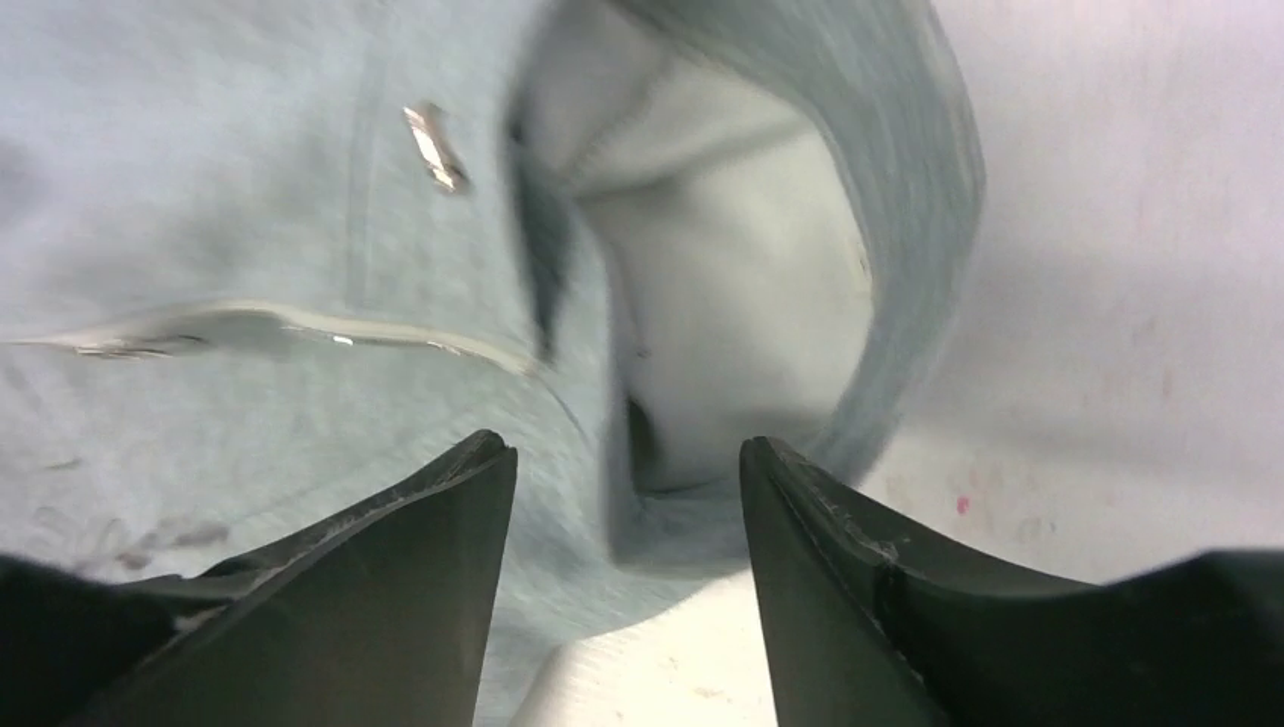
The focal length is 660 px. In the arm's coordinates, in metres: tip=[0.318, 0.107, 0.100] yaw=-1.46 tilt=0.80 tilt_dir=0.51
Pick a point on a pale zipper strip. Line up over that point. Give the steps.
Pale zipper strip: at (365, 327)
Spot straight below the gripper: (726, 376)
Gap right in the picture: about -0.113 m
Gap up in the picture: about 0.019 m
Picture right, in the arm's axes = (cos(yaw), sin(yaw)) = (cos(-1.46), sin(-1.46)) = (0.111, -0.994)
Picture up, in the arm's axes = (-sin(yaw), cos(yaw)) = (0.994, 0.111)
Move = gap right * picture right + gap up * picture up = -0.113 * (0.111, -0.994) + 0.019 * (0.994, 0.111) = (0.006, 0.114) m
New position = tip + move = (0.318, 0.107) + (0.006, 0.114) = (0.324, 0.221) m
Length of the move = sqrt(0.006^2 + 0.114^2) = 0.114 m
Lined up already (within 0.02 m)? 0.114 >= 0.02, so no
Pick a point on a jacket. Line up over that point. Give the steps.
Jacket: at (229, 227)
Spot straight below the gripper: (726, 376)
Gap right in the picture: about -0.165 m
Gap up in the picture: about 0.053 m
Picture right, in the arm's axes = (cos(yaw), sin(yaw)) = (cos(-1.46), sin(-1.46)) = (0.111, -0.994)
Picture up, in the arm's axes = (-sin(yaw), cos(yaw)) = (0.994, 0.111)
Move = gap right * picture right + gap up * picture up = -0.165 * (0.111, -0.994) + 0.053 * (0.994, 0.111) = (0.034, 0.170) m
New position = tip + move = (0.318, 0.107) + (0.034, 0.170) = (0.352, 0.277) m
Length of the move = sqrt(0.034^2 + 0.170^2) = 0.173 m
Lined up already (within 0.02 m)? 0.173 >= 0.02, so no
